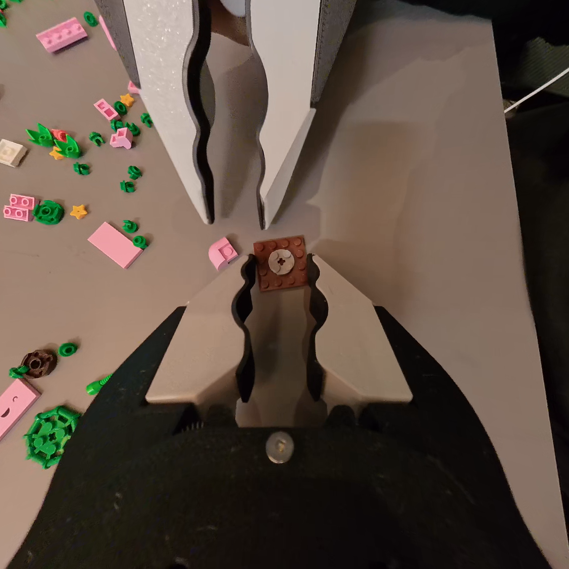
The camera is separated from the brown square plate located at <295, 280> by 14.9 centimetres.
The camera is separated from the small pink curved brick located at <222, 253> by 14.8 centimetres.
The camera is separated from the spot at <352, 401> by 6.5 centimetres.
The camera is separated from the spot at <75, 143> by 16.3 centimetres.
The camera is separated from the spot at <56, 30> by 18.2 centimetres.
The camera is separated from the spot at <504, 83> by 25.0 centimetres.
